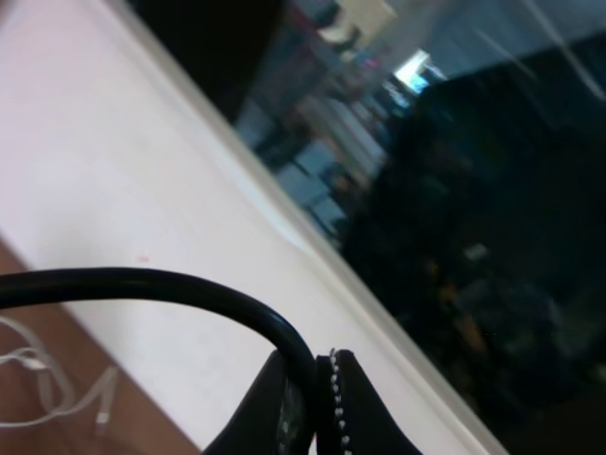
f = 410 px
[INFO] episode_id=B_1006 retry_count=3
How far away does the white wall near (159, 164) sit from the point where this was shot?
0.555 m

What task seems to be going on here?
No clear task can be made out, as the gripper isn't visibly holding or working on anything.

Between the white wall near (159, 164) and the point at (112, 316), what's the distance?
0.254 m

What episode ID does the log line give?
B_1006

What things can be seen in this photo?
black curved cable, dark gripper jaws, white cord, white surface, dark glassy area

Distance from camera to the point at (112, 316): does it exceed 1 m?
Nope

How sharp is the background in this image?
The background is blurry, while the black parts close to the camera look sharper.

